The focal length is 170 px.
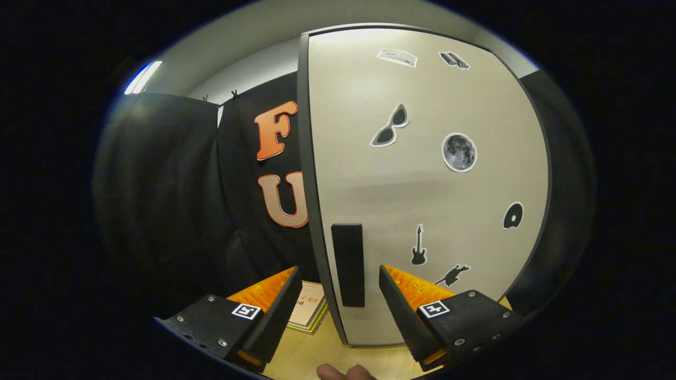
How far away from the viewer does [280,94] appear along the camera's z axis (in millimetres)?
731

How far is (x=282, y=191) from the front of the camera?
29.64 inches

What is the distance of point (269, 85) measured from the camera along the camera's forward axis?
2.451 feet

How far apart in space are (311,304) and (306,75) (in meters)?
0.721

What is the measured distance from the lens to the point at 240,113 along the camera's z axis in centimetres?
80.1

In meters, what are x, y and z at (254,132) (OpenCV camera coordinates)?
(-0.473, -0.392, 0.777)

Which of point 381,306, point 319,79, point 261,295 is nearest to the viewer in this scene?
point 261,295

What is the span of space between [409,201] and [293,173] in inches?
24.88

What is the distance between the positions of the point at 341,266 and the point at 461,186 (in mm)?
161

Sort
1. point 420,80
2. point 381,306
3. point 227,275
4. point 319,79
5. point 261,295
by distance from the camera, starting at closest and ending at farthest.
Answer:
point 261,295 → point 420,80 → point 319,79 → point 381,306 → point 227,275

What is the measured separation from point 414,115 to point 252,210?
89.6cm

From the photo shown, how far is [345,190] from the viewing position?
17.7 centimetres

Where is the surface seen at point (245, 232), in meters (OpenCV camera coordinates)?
(-0.545, 0.229, 0.845)

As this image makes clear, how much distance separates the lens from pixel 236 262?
2.548 ft

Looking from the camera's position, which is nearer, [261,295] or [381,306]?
[261,295]

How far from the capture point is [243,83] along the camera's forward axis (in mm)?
834

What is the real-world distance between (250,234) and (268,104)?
83.3cm

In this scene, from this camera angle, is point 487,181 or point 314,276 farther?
point 314,276

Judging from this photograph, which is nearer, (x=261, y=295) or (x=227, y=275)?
(x=261, y=295)

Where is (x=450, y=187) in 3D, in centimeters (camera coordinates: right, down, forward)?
(11.2, -1.2, 15.5)

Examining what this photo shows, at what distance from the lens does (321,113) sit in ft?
0.548

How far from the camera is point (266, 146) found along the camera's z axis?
0.756 metres

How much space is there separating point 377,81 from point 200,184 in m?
0.984
